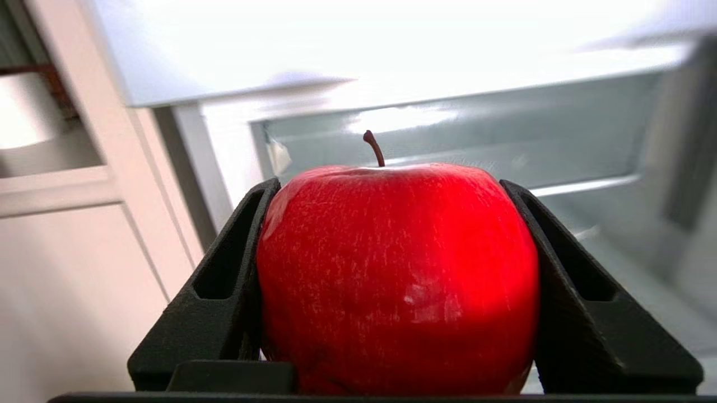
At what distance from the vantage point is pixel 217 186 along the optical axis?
15.20 inches

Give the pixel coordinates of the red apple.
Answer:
[397, 268]

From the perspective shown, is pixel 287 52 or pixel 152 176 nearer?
pixel 287 52

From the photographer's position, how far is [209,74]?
0.892ft

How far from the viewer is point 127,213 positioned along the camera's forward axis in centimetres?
40.9

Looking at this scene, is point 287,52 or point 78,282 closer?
point 287,52

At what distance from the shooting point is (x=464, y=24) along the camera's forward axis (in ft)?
0.911

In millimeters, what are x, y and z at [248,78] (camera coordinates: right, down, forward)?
(-85, -94, 276)

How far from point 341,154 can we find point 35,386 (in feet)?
1.911

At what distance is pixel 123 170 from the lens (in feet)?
1.254

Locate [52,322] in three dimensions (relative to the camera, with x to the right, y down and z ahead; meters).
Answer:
(-0.413, 0.163, 0.481)

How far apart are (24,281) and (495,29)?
23.63 inches

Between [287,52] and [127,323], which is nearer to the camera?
[287,52]

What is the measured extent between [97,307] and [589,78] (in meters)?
0.639

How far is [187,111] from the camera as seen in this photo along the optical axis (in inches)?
13.36

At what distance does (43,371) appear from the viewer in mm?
521

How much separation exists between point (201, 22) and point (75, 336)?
484 mm

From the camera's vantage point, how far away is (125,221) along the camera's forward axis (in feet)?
1.361
